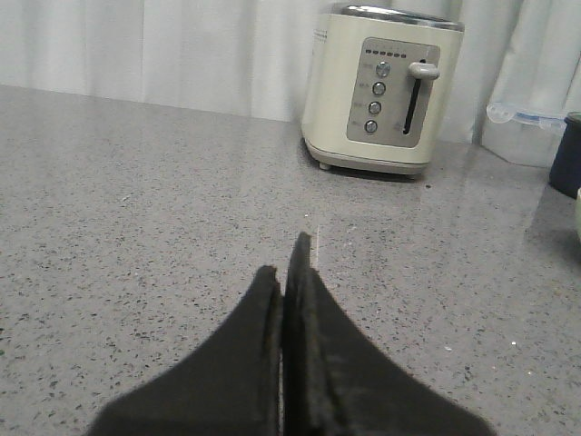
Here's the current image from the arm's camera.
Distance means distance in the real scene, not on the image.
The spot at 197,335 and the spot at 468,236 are 269 mm apart.
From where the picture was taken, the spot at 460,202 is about 485 mm away.
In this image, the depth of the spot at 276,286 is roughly 110 mm.
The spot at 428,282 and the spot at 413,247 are 53 mm apart.
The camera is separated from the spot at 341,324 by 85 mm.
